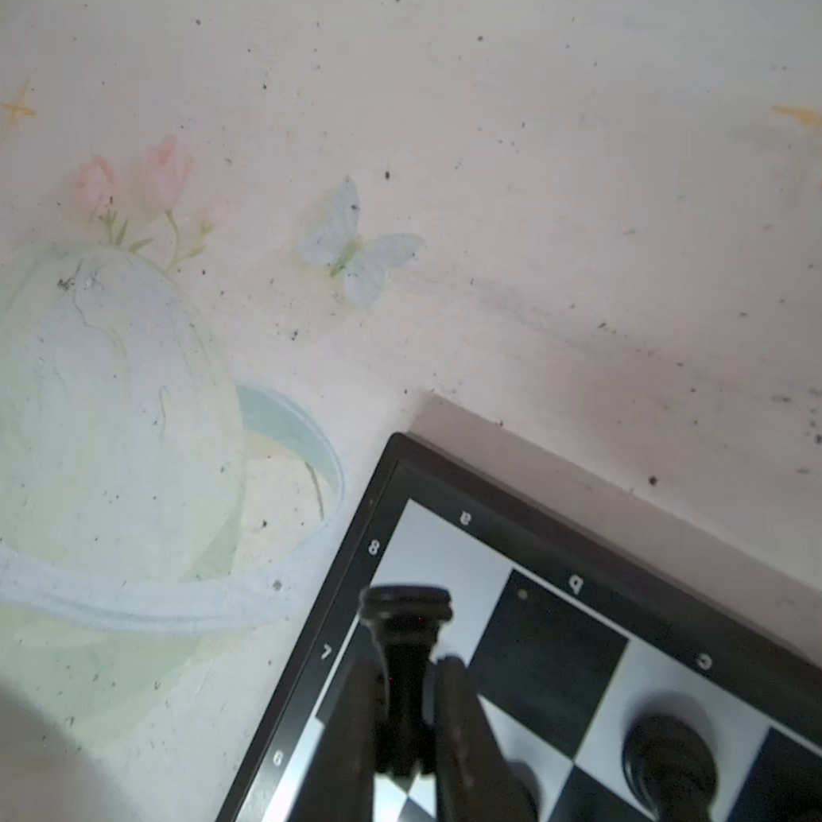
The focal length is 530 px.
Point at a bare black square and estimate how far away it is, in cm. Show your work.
Pixel: (548, 653)
Edge pixels: (513, 717), (575, 606)
Size in the image = √((575 - 513)² + (717 - 606)²) = 127 px
True size ≈ 3.1 cm
Depth = focal length × true size / size in the image = 530 × 3.1 / 127 = 12.9 cm
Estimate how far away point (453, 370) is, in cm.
17.1
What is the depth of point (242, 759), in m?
0.176
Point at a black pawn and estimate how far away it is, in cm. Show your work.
Pixel: (665, 756)
Edge pixels: (624, 771), (716, 771)
Size in the image = 716 - 624 = 92 px
True size ≈ 1.9 cm
Depth = focal length × true size / size in the image = 530 × 1.9 / 92 = 10.9 cm
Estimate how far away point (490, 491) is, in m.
0.147
